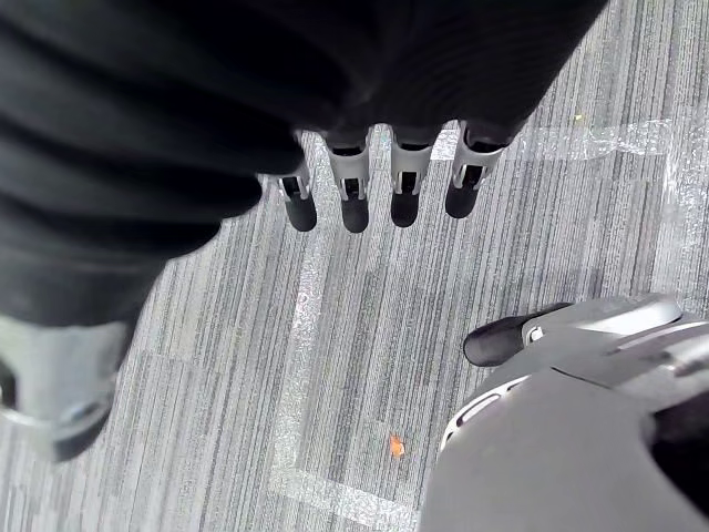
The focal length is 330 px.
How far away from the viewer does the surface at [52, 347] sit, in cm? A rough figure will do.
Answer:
approximately 9 cm
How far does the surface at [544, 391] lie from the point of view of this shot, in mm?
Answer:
approximately 167 mm
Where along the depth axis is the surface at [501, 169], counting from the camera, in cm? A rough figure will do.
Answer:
approximately 55 cm
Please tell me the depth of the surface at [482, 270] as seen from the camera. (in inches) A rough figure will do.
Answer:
approximately 22 in
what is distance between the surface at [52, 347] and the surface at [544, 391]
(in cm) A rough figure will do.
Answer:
approximately 20 cm
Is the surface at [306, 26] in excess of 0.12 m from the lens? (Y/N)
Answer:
N
